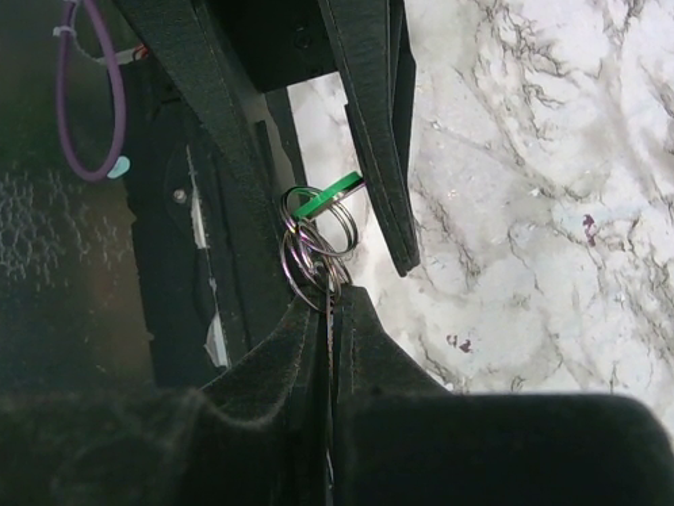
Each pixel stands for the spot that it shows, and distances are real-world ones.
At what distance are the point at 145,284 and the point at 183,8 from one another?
0.36 meters

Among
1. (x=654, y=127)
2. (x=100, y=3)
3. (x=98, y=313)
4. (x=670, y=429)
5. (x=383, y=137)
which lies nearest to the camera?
(x=383, y=137)

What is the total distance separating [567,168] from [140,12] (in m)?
0.37

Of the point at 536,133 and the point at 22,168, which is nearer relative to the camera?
the point at 536,133

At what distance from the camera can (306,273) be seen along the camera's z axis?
139 mm

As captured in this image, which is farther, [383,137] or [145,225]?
[145,225]

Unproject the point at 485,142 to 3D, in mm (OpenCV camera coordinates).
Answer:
(120, -89, 421)

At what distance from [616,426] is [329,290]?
0.11m

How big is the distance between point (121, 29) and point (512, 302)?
420 mm

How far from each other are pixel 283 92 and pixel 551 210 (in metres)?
0.24

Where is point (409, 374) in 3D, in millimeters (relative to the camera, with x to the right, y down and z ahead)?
(11, 19, 84)

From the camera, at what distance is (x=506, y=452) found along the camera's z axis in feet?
0.10

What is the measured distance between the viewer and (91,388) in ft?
1.47

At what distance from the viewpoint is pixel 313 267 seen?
0.14 meters

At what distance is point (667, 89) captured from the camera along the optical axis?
0.40 metres

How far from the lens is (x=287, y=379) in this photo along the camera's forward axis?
0.08 m

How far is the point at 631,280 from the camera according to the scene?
392mm

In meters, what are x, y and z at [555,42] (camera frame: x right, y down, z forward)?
(0.181, -0.174, 0.421)

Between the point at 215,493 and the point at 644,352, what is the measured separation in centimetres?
42.1

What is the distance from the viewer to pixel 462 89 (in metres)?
0.43

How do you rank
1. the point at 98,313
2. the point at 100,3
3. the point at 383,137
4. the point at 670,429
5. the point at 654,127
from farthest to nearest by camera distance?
the point at 100,3 > the point at 98,313 > the point at 654,127 > the point at 670,429 > the point at 383,137

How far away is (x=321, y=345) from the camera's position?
3.96 inches

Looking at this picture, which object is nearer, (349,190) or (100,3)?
(349,190)
